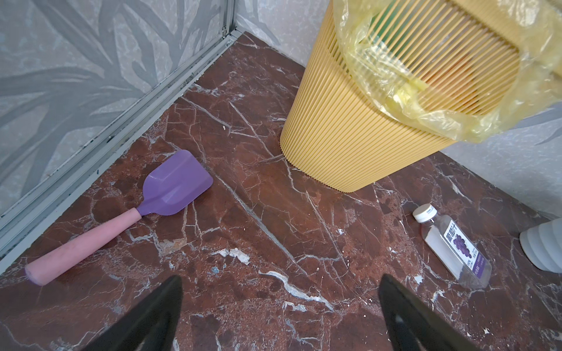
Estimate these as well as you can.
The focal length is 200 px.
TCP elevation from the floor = 0.209 metres
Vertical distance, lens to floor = 0.311 metres
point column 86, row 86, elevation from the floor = 0.030 metres
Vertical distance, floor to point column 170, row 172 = 0.020 metres
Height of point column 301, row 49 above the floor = 0.016 metres
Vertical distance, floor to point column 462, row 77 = 0.255 metres
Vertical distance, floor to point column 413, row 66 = 0.243 metres
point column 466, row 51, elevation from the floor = 0.268 metres
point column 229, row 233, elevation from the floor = 0.000 metres
